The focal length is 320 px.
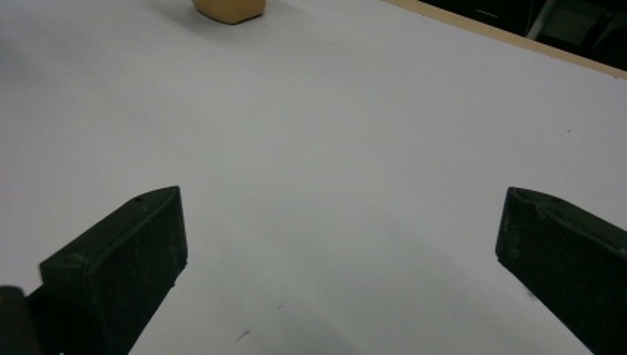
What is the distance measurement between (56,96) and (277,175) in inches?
7.15

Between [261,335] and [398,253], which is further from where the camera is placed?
[398,253]

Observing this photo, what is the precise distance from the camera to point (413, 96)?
26.3 cm

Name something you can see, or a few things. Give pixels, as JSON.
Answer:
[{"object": "wooden pot", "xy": [228, 8]}]

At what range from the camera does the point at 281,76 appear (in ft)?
0.90

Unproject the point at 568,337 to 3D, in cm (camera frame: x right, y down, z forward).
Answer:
(11.2, 7.0, 14.0)

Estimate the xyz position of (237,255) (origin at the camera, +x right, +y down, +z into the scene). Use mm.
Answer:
(-37, 38, 158)

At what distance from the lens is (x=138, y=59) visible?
0.911 ft

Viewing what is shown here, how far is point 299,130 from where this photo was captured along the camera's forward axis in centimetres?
22.5

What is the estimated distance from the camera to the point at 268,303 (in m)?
0.14

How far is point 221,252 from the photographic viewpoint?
0.520 feet

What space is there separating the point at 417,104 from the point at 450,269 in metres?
0.14

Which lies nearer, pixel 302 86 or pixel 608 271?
pixel 608 271

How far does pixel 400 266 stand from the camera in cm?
15.8

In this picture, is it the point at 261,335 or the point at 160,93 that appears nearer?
the point at 261,335

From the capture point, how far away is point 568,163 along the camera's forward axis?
0.22 meters

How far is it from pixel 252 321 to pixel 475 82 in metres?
0.27

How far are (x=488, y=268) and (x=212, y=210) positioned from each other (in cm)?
14.6
